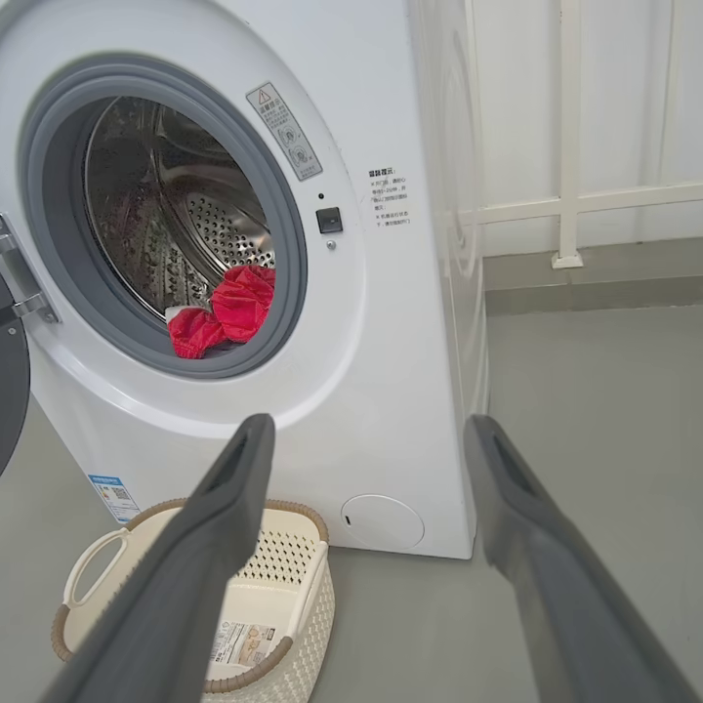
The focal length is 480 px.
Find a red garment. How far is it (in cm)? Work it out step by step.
Pixel: (243, 294)
Edge pixels: (233, 341), (248, 266)
Apparent span = √((248 - 233)² + (341 - 266)²) = 76 px
Real span ≈ 9.4 cm
Depth = focal length · real span / apparent span = 480 · 9.4 / 76 = 59.4 cm
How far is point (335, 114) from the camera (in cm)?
35.7
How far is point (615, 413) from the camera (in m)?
0.791
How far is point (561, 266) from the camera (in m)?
1.156
